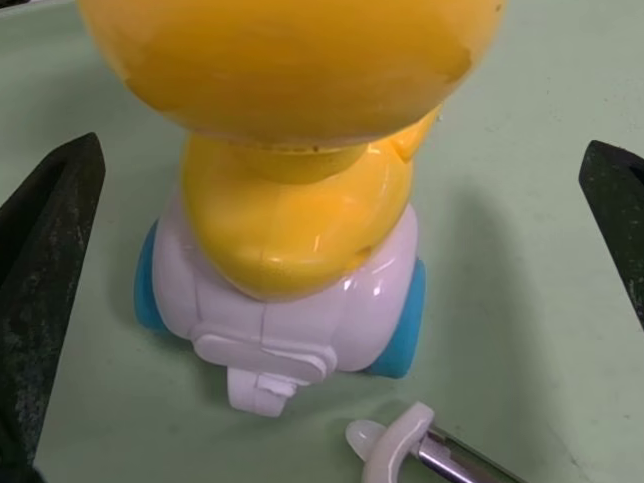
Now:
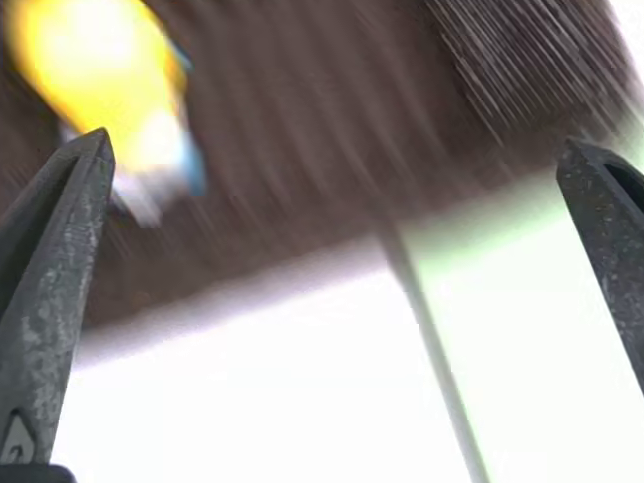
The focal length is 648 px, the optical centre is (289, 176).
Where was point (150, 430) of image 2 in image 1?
out of view
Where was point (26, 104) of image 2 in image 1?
out of view
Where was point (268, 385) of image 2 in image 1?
out of view
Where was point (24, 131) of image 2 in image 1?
out of view
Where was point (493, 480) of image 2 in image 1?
out of view
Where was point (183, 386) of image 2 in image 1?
out of view
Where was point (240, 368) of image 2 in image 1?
out of view
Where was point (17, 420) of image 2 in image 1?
on the gripper
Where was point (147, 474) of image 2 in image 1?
out of view
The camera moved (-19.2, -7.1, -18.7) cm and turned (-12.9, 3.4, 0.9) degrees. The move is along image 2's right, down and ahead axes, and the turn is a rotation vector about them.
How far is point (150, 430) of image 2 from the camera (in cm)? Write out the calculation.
Same point in image 1: out of view, so can't triangulate
Estimated depth: about 31.4 cm
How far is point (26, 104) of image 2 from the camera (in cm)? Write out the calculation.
Same point in image 1: out of view, so can't triangulate
Estimated depth: about 34.6 cm
